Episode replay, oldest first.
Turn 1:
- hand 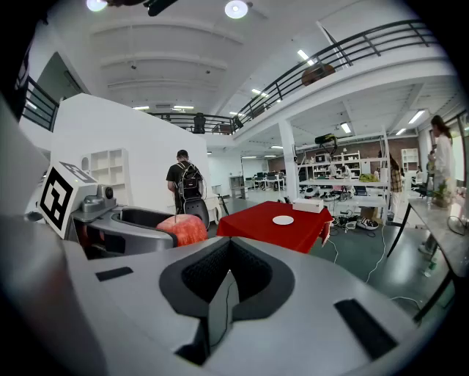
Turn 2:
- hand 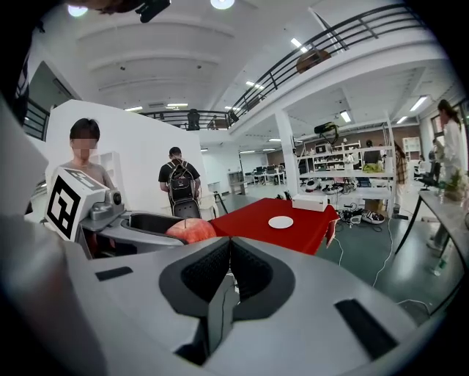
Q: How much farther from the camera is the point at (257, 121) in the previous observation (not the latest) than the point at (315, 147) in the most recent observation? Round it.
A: 1.1 meters
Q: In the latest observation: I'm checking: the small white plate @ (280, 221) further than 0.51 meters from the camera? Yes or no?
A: yes
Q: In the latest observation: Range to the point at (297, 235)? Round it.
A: 0.5 meters
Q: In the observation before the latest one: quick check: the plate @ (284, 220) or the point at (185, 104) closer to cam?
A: the plate @ (284, 220)
